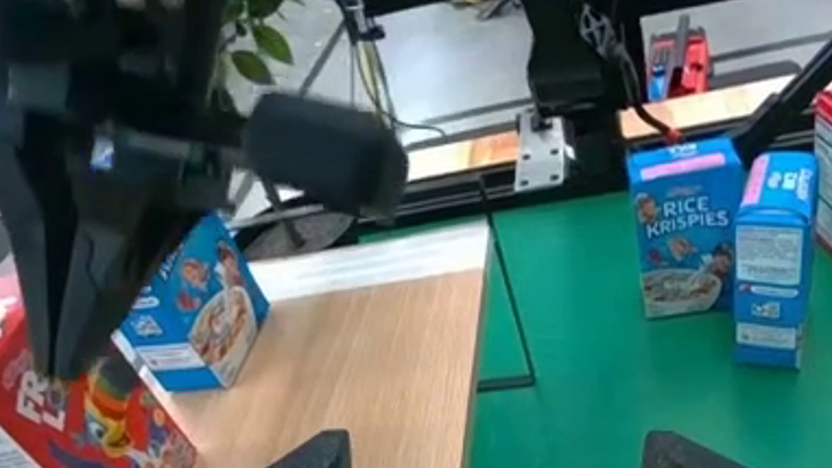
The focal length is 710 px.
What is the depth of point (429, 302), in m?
0.399
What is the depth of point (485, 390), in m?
0.546
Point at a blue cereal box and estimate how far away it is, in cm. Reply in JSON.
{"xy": [686, 176], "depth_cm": 47.0}
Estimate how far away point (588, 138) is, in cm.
68.2
